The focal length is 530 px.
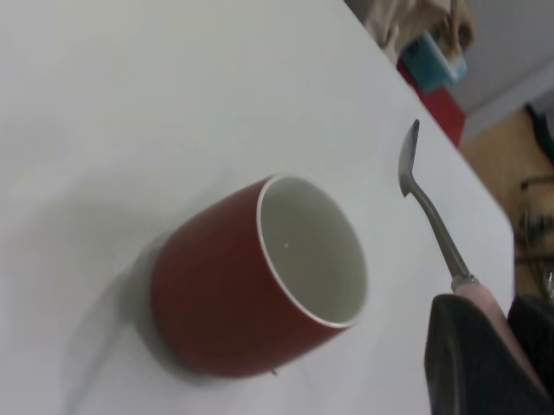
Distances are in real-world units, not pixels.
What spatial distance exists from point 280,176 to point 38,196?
4.68 inches

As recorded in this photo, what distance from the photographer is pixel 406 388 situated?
418 millimetres

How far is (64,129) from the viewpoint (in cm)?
28.9

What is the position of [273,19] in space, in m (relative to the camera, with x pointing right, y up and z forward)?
(-0.009, 0.190, 0.519)

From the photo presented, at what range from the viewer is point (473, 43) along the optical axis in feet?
4.63

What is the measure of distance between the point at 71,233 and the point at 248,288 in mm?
100

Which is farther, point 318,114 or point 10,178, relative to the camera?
point 318,114

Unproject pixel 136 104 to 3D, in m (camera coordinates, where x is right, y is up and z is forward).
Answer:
(-0.092, 0.069, 0.334)

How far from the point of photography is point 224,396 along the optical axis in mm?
291

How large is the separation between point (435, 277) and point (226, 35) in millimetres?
308

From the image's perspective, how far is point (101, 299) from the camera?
26.3 centimetres

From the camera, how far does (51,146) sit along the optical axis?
0.913 ft

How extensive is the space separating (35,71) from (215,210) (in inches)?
5.17

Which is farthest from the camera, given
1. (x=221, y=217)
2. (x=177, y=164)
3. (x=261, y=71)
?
(x=261, y=71)

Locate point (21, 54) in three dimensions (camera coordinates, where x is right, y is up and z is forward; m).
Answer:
(-0.141, 0.086, 0.289)

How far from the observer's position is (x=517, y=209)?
10.065ft

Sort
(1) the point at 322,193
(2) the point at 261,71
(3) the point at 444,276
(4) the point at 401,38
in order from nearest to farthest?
(1) the point at 322,193 → (2) the point at 261,71 → (3) the point at 444,276 → (4) the point at 401,38

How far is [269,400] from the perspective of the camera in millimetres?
313

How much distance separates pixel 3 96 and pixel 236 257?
0.15 meters

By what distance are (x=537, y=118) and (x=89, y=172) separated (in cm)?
413.2

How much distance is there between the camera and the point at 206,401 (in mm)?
282

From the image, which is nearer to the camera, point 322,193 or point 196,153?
point 322,193

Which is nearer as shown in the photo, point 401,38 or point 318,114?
point 318,114
